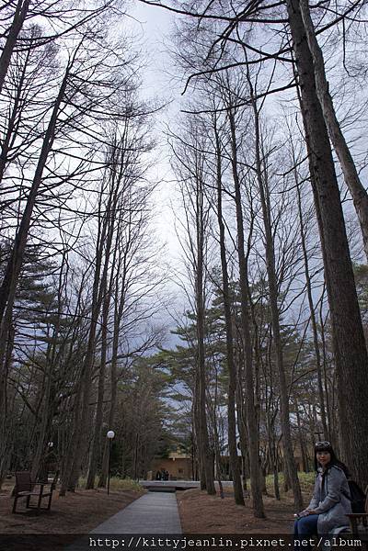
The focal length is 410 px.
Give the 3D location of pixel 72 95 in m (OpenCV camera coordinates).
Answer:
(-1.57, -2.52, 5.71)

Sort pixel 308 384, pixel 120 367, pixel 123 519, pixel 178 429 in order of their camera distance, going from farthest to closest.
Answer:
pixel 178 429 → pixel 120 367 → pixel 308 384 → pixel 123 519

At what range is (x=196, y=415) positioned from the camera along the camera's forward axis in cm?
1973

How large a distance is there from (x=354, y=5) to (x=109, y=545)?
23.6 feet

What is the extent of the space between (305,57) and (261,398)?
44.1 ft

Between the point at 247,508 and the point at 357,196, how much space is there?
23.8 ft

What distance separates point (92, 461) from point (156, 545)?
9401 millimetres

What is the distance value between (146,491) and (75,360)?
12938mm

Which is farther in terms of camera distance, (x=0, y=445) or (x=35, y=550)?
(x=0, y=445)

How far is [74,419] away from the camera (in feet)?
40.9

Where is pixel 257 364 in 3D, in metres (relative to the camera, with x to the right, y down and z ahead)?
(2.16, 2.62, 12.01)

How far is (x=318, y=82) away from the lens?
435 centimetres

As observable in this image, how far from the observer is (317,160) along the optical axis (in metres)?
4.33

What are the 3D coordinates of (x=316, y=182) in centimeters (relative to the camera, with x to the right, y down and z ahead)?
(141, -100, 436)

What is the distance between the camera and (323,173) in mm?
4246

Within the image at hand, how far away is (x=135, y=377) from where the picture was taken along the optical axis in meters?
27.4

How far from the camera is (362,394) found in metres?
3.45

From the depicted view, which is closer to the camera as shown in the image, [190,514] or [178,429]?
[190,514]

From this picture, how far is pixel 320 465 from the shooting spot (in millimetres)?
3738

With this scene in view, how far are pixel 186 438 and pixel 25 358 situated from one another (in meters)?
20.5

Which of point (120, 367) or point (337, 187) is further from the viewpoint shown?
point (120, 367)

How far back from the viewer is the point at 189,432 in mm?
33281

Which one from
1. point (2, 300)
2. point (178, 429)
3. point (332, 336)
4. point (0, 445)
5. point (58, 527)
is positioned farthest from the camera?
point (178, 429)
